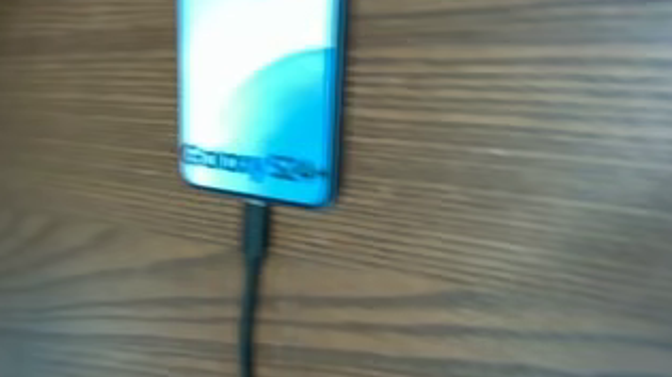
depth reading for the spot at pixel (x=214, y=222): 29.1 cm
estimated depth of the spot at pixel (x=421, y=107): 23.4 cm
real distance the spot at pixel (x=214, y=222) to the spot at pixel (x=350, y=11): 10.5 cm
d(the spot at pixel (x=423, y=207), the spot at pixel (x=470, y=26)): 6.0 cm
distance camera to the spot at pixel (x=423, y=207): 23.7 cm
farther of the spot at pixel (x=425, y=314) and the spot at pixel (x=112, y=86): the spot at pixel (x=112, y=86)
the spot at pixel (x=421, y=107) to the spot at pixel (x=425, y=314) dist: 7.1 cm
